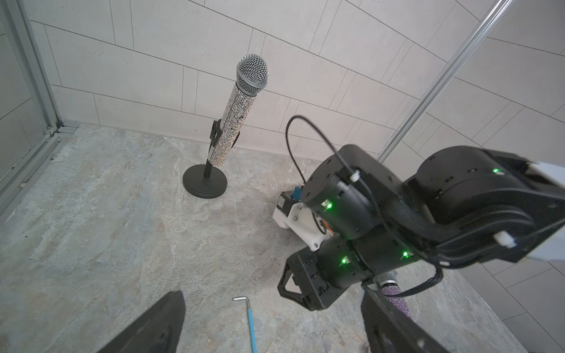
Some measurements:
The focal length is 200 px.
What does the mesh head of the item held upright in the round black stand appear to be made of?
Metal
What depth would a depth sensor at the camera report for the hex key at (251, 321)?
I'd estimate 31.9 cm.
Which of these two is further from the camera: the surface at (373, 36), the surface at (74, 173)?
It's the surface at (373, 36).
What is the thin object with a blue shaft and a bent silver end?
A hex key
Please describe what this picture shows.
A black robotic arm with small green lights reaches over a grey, stone-patterned surface on which a glittery microphone in a stand, a thin tool with a blue shaft and a few other items are placed, with pale panelled walls behind.
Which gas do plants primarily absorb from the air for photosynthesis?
Carbon dioxide
